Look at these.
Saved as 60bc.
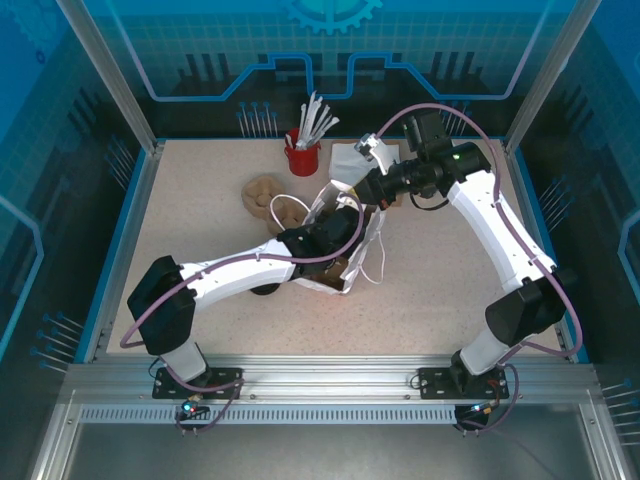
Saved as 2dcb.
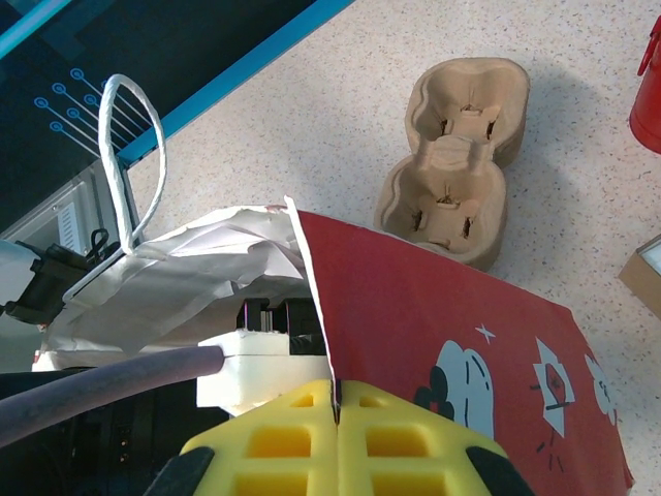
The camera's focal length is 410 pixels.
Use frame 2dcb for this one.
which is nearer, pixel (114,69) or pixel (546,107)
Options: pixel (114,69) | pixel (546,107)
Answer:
pixel (546,107)
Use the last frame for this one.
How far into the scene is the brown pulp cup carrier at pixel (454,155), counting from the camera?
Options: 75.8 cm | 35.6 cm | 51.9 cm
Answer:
35.6 cm
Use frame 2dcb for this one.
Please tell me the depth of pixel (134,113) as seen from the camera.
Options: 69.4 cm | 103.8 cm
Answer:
69.4 cm
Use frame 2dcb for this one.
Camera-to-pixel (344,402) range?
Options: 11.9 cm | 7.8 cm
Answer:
7.8 cm
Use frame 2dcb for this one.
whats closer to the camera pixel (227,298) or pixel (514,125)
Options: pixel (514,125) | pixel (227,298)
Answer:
pixel (227,298)
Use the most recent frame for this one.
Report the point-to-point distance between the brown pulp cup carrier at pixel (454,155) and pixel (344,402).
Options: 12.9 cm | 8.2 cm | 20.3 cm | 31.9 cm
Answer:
31.9 cm
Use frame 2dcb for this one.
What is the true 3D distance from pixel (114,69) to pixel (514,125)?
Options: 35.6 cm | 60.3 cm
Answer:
60.3 cm
